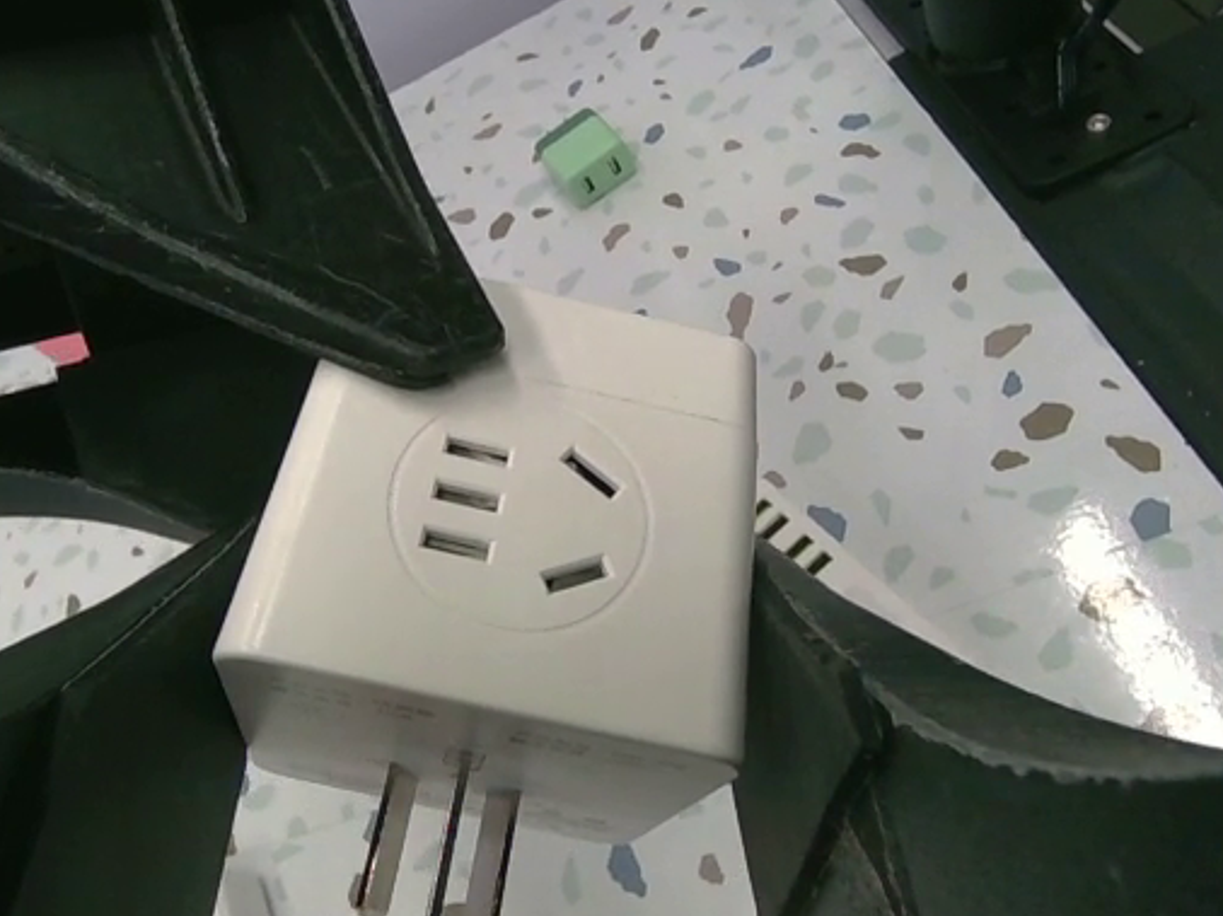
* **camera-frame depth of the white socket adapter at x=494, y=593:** 10.5 centimeters
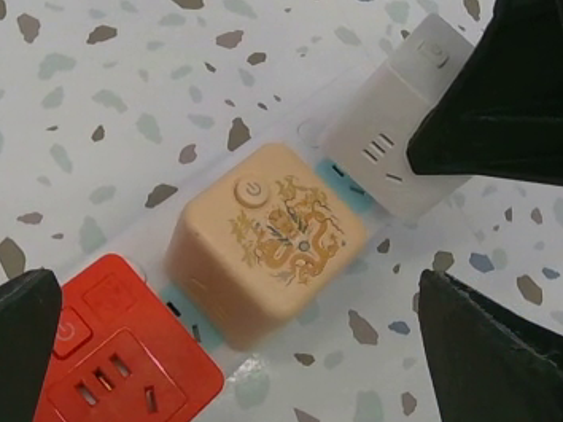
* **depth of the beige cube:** 22.4 centimeters
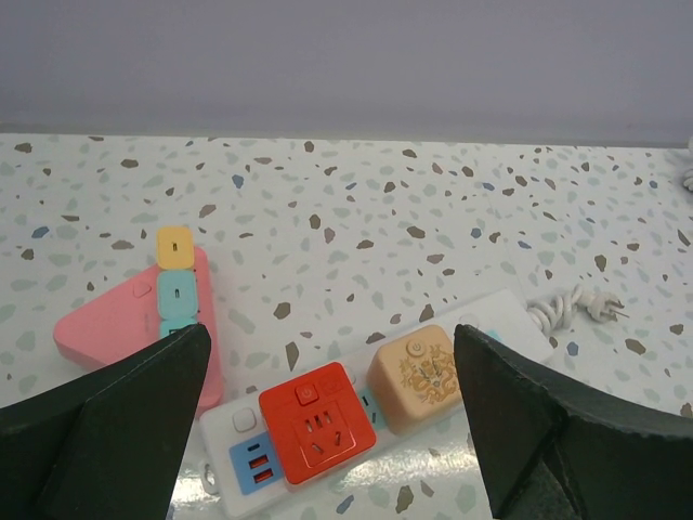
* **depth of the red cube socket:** 26.1 centimeters
